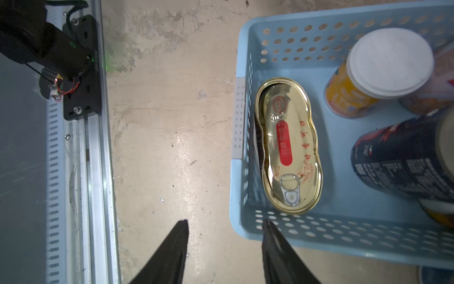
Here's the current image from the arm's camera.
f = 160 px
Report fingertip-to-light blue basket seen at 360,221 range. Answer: About 20.4 cm
